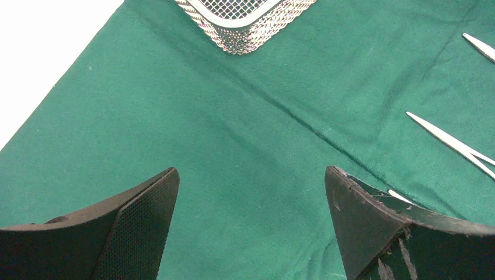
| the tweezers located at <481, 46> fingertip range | 26.0 centimetres |
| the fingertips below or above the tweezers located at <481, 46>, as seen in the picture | below |
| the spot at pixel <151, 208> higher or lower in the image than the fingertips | lower |
